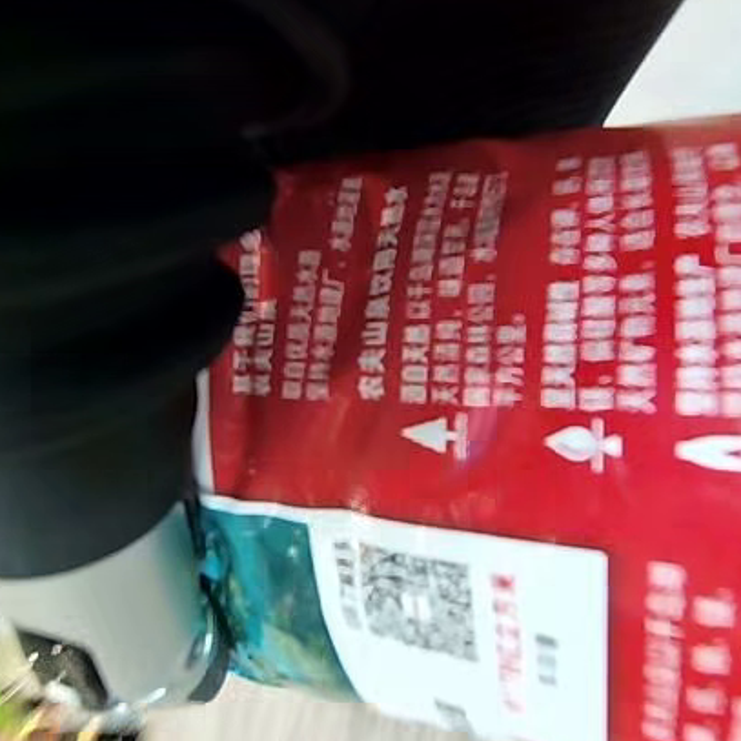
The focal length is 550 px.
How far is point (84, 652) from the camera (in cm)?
7.0
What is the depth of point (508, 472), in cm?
5.8
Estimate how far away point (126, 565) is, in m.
0.066
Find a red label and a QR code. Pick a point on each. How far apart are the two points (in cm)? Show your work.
Red label: at (609, 341), depth ~ 5.7 cm
QR code: at (419, 598), depth ~ 6.3 cm
Offset across the image ~ 3.5 cm
Depth offset = 6.3 - 5.7 = 0.6 cm
Total distance = sqrt(offset across the image**2 + depth offset**2) = sqrt(3.5**2 + 0.6**2) = 3.6 cm
